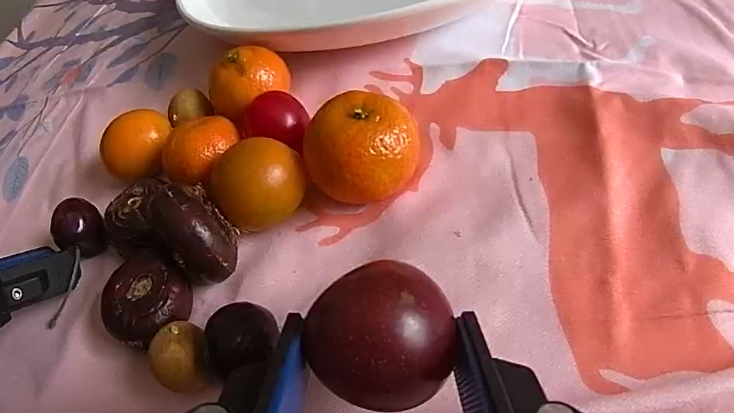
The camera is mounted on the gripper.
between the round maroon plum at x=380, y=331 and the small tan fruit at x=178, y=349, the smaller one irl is the small tan fruit.
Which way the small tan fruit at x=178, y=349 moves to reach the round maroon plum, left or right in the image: right.
